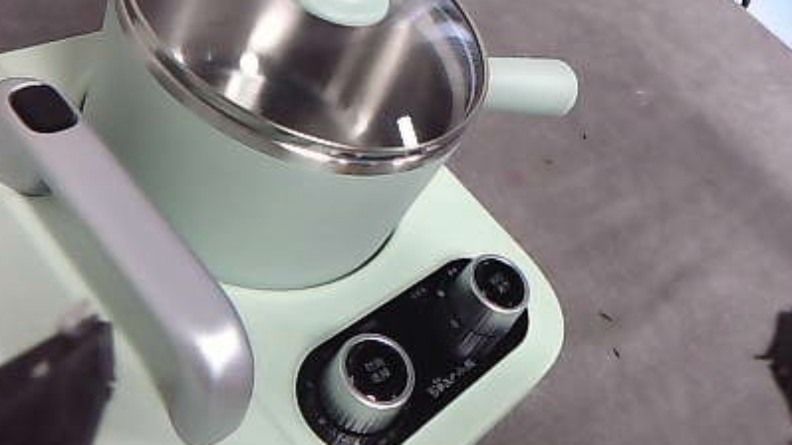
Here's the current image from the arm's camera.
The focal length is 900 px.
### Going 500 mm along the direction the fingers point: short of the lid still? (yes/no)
no

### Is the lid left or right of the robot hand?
left

